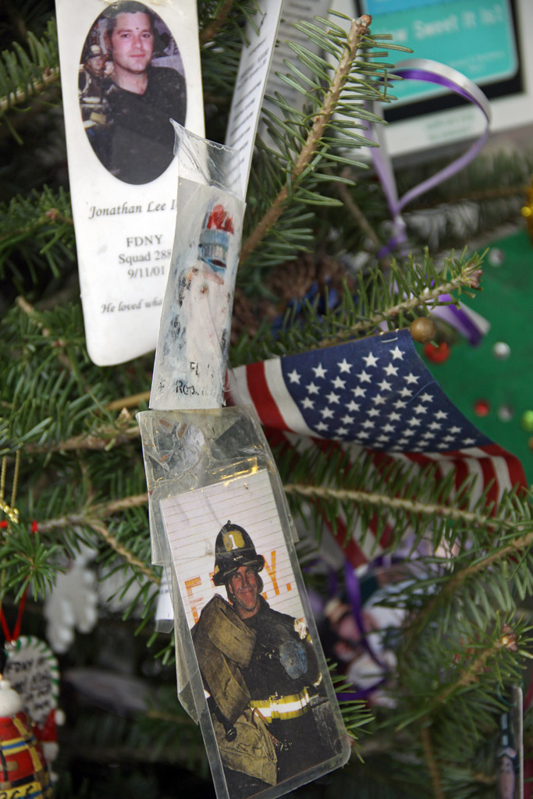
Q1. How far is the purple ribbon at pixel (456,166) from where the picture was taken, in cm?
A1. 44.1

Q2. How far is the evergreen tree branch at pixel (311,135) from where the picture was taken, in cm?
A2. 32.2

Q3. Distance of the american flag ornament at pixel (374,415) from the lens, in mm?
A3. 340

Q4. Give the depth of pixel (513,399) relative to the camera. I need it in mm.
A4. 450

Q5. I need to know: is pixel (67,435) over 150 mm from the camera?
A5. yep

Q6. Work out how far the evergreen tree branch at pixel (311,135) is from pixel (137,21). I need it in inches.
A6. 3.1

